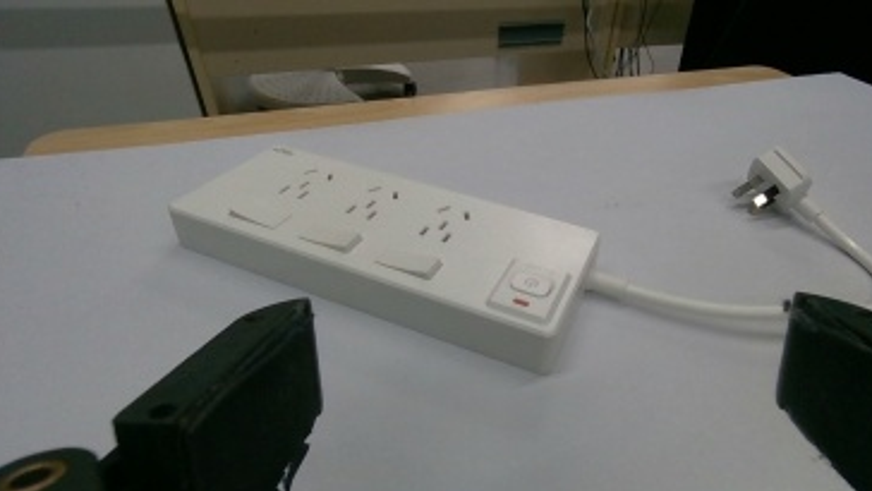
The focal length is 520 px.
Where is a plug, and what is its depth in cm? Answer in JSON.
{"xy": [777, 185], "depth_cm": 32.8}
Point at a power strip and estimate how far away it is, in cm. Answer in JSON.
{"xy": [453, 264], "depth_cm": 24.8}
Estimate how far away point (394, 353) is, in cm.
23.7
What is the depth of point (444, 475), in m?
0.193
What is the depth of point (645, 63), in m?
1.717
